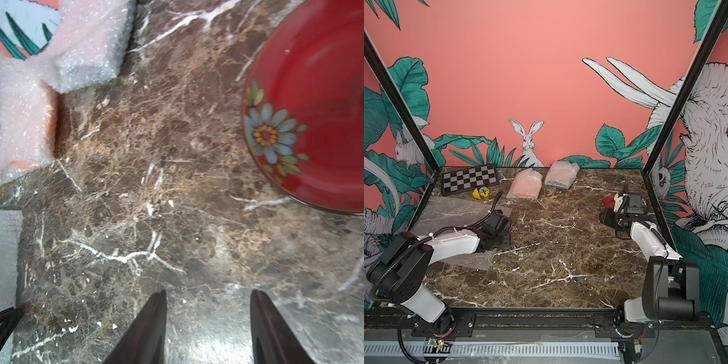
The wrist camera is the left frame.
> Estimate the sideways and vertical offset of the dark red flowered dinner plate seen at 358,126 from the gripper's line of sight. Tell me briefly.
Roughly 4.5 inches to the right and 2.3 inches up.
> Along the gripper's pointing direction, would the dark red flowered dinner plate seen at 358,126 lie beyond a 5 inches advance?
Nope.
